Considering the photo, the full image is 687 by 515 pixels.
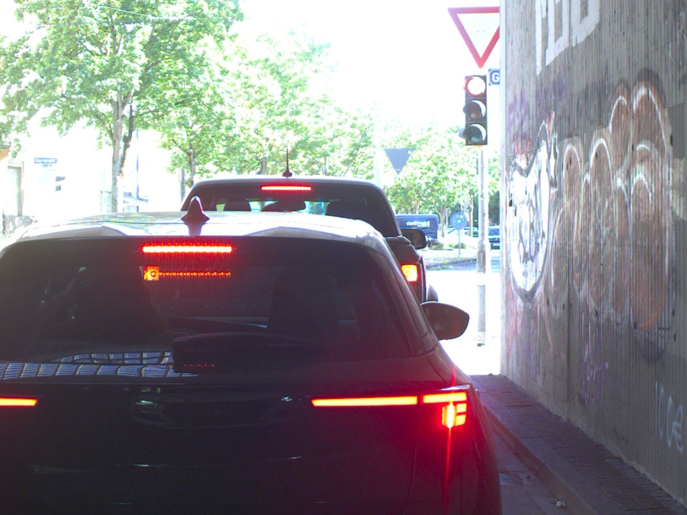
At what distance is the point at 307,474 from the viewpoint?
14.2 ft

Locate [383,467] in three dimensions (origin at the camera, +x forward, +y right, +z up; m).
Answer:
(4.38, 0.10, -0.54)

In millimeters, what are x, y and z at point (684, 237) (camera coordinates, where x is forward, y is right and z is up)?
(8657, 1734, 101)

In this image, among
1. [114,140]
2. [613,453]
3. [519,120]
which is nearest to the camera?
[613,453]

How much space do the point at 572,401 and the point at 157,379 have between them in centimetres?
805

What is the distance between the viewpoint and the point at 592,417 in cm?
1153

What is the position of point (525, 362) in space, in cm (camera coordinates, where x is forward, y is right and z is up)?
(1522, 162, -93)

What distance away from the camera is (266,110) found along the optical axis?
214 feet

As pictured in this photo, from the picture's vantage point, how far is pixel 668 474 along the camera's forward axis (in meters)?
9.04

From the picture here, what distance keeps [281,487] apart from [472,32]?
606 inches

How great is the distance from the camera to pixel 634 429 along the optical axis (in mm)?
9989

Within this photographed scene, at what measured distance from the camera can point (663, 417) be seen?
916 cm

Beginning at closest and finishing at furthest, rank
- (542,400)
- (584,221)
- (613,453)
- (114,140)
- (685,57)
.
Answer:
(685,57) < (613,453) < (584,221) < (542,400) < (114,140)

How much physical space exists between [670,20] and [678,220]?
1066 millimetres

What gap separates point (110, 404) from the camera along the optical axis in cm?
432

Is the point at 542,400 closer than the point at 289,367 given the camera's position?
No

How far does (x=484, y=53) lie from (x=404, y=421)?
1514cm

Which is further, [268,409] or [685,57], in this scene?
[685,57]

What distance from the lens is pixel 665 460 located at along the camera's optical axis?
911 cm

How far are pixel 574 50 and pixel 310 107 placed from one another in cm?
6565

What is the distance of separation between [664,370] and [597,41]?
9.79 feet

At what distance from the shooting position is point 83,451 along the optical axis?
4.31 metres

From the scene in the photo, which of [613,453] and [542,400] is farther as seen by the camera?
[542,400]
